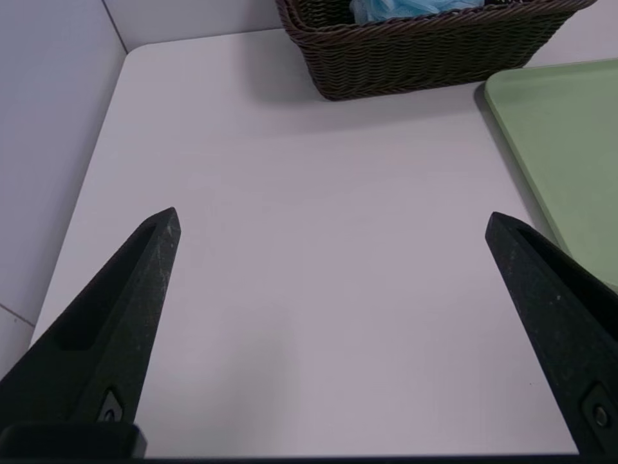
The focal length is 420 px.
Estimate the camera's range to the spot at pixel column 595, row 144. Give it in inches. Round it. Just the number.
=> 16
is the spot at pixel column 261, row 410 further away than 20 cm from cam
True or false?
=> true
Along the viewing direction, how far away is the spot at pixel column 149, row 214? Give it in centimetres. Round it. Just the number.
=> 39
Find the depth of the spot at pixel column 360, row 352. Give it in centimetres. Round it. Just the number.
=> 30
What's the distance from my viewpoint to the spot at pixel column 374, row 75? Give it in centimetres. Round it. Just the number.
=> 43
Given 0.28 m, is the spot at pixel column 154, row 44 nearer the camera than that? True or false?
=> false
